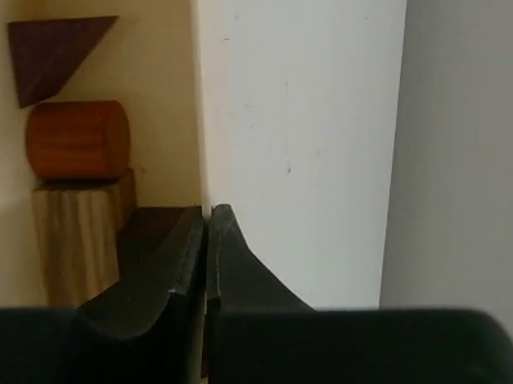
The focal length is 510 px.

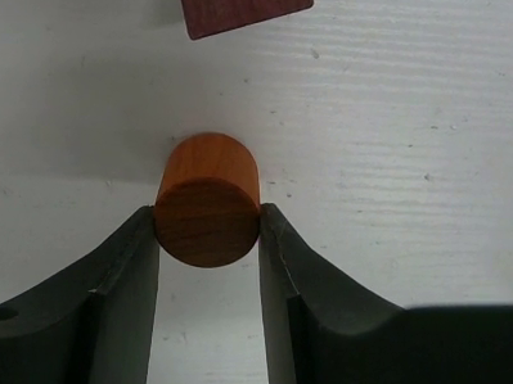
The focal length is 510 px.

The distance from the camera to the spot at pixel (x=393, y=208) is 0.17m.
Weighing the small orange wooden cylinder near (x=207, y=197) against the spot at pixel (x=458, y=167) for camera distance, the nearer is the small orange wooden cylinder near (x=207, y=197).
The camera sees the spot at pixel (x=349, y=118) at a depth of 0.16m.
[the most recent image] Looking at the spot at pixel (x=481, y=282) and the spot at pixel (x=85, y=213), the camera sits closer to the spot at pixel (x=85, y=213).
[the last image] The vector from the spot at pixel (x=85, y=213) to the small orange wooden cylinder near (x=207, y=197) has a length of 0.05m.
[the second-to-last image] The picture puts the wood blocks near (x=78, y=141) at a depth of 0.16m.
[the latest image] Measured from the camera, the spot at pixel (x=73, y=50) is 0.14m away.
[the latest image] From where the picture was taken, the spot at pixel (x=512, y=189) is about 0.17m away.
